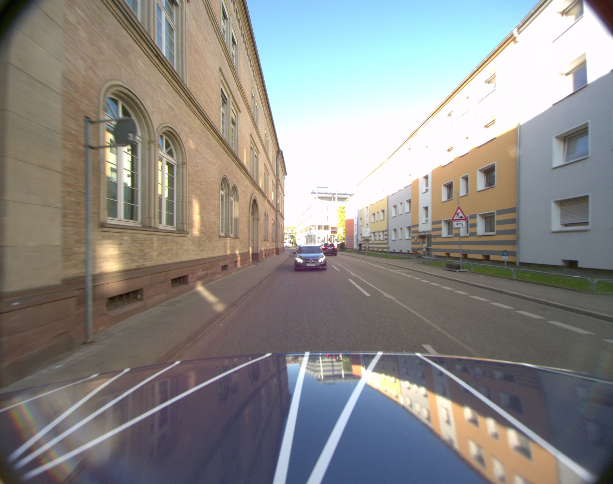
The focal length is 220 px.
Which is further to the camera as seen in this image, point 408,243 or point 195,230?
point 408,243

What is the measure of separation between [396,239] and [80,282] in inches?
1053

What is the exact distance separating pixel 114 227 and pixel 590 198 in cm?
1490

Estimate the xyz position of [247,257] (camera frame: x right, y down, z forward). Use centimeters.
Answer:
(-375, 81, 1350)

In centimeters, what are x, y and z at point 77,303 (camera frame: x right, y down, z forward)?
(-319, 82, 298)

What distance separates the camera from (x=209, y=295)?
6668 mm

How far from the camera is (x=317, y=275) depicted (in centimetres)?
1132

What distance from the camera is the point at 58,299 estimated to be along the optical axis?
2.85m

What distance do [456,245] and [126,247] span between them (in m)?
17.8

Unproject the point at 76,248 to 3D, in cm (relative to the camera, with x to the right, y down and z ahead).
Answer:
(-359, 7, 335)

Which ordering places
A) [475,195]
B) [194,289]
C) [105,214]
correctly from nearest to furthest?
1. [105,214]
2. [194,289]
3. [475,195]

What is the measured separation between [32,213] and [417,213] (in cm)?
2255

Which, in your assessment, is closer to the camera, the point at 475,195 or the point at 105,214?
the point at 105,214

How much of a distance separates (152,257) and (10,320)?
2893 millimetres

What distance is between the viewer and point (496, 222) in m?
12.0

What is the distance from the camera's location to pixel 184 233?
637cm

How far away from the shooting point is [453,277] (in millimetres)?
10405

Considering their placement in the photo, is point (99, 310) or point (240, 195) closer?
point (99, 310)

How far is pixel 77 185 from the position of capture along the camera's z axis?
11.1ft

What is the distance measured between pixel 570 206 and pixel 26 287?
15.6m

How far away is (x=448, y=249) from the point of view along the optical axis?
52.9 feet

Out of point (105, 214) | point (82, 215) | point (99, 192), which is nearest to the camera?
point (82, 215)

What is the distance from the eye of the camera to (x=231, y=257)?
416 inches
